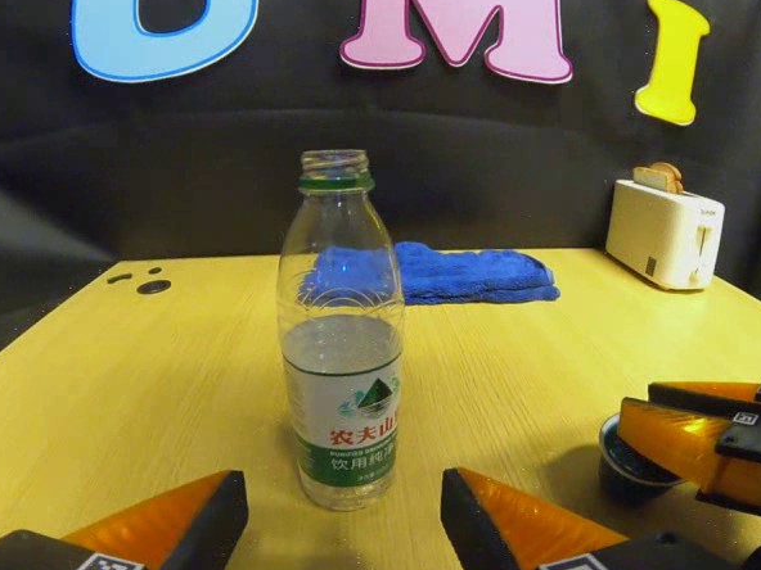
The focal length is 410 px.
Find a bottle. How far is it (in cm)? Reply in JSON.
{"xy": [338, 261], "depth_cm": 16.5}
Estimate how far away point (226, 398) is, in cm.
33.8
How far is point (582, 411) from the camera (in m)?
0.290
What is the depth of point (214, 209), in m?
0.607
